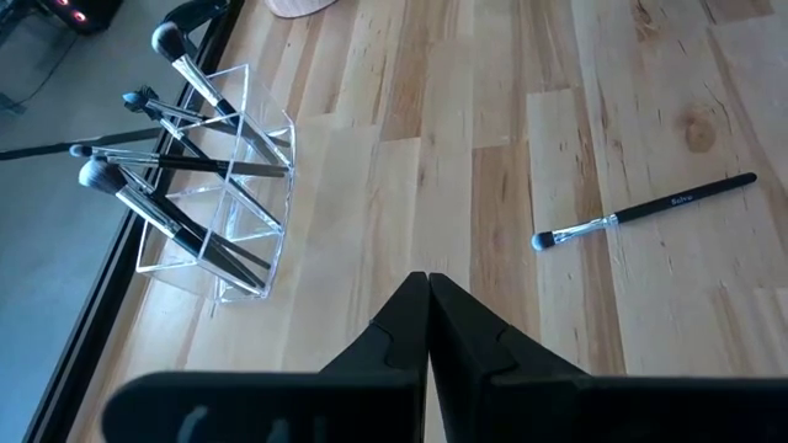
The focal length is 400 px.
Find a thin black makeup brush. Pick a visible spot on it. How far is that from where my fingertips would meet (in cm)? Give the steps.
Where the fingertips would meet: pixel (433, 295), depth ≈ 11.0 cm
Thin black makeup brush: pixel (548, 239), depth ≈ 26.2 cm
Ahead = object depth - fingertip depth = 26.2 - 11.0 = 15.2 cm
Right of the fingertips ≈ 9.0 cm
Down from the fingertips ≈ -1.0 cm
Distance = √(ahead² + right² + down²) = √(15.2² + 9.0² + (-1.0)²) = 17.7 cm
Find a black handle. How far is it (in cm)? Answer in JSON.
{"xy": [709, 190], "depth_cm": 24.5}
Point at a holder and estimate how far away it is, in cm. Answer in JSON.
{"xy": [255, 222], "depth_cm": 35.3}
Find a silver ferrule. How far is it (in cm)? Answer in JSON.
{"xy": [185, 65], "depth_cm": 33.3}
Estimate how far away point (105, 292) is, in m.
0.356
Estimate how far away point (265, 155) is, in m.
0.347
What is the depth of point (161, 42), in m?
0.317
